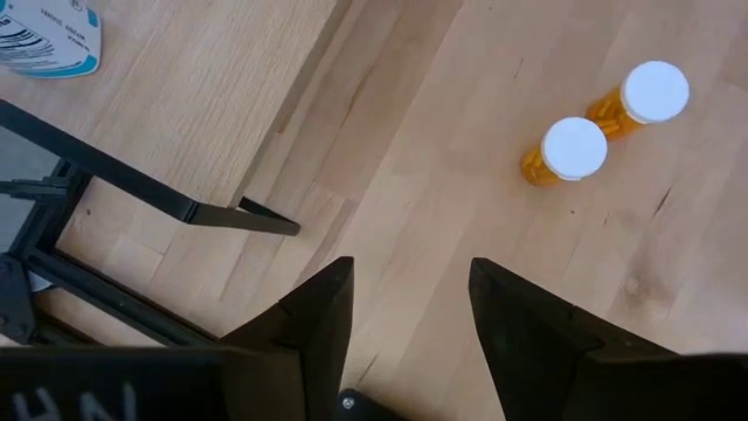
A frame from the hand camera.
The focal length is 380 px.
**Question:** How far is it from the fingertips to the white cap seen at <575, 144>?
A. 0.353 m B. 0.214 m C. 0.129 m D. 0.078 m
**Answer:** B.

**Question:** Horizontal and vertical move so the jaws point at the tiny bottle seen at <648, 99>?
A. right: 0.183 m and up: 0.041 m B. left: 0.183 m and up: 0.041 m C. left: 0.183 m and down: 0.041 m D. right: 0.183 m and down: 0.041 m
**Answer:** A.

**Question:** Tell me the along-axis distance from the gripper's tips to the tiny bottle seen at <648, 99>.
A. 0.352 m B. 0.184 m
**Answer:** B.

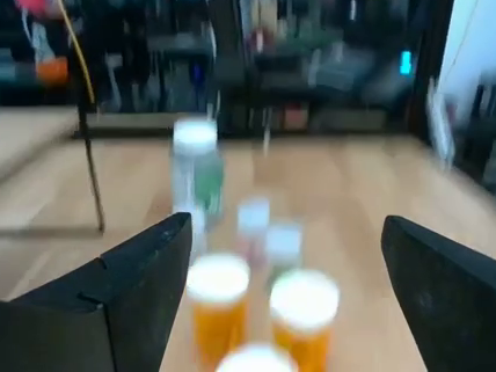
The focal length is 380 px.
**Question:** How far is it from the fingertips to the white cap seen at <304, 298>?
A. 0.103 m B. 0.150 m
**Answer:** B.

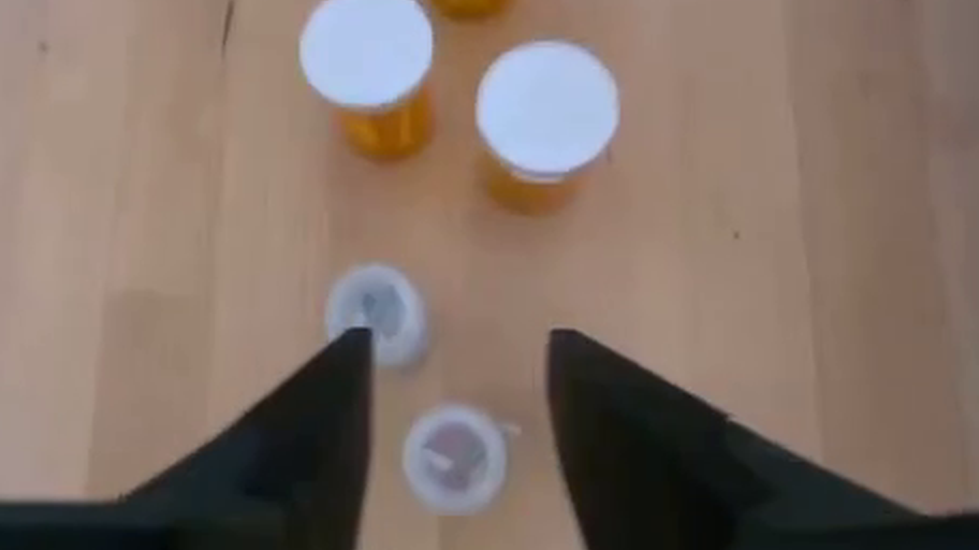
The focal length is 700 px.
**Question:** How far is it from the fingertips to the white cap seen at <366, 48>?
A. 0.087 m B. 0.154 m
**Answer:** B.

